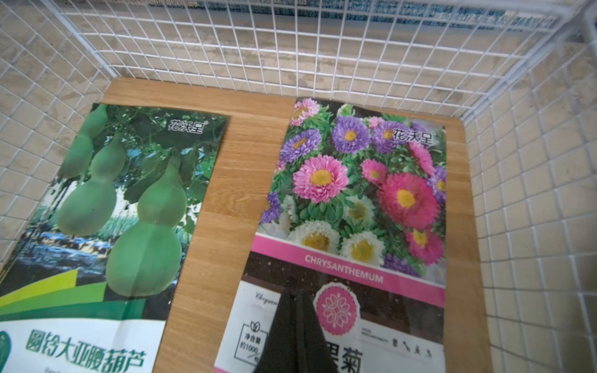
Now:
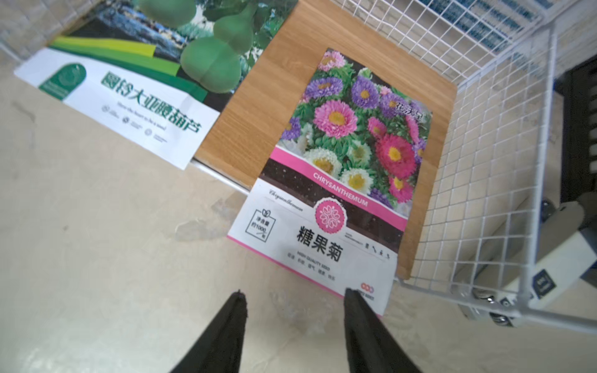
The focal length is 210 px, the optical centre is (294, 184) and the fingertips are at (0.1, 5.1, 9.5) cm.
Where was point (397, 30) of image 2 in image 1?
[360, 77]
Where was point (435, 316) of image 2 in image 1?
out of view
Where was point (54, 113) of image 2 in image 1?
out of view
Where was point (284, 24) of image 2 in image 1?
[220, 154]
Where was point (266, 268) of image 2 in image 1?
out of view
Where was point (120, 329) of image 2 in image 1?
out of view
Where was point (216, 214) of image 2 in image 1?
out of view
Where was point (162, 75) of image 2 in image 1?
[88, 306]
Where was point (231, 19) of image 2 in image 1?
[155, 187]
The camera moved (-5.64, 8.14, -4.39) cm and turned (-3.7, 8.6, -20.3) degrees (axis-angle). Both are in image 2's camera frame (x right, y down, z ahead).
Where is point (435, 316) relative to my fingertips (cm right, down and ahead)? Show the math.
Same point in image 1: out of view, so can't triangulate
Depth ≈ 16.9 cm
Right of the camera ≈ 11.3 cm
Down from the camera ≈ 10.0 cm
From the fingertips = (right, down, depth) - fingertips = (11.3, 10.0, 16.9) - (0.1, 5.1, 9.5) = (11.2, 4.9, 7.4) cm
Would closing now pinch that exact spot? no
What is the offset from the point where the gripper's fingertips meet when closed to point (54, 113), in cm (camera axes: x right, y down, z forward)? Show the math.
Same point in image 1: out of view, so can't triangulate
Depth ≈ 14.1 cm
Right of the camera ≈ -16.2 cm
Down from the camera ≈ -4.5 cm
From the fingertips = (right, down, depth) - fingertips = (-16.2, -4.5, 14.1) - (0.1, 5.1, 9.5) = (-16.3, -9.6, 4.6) cm
Would closing now pinch that exact spot? no
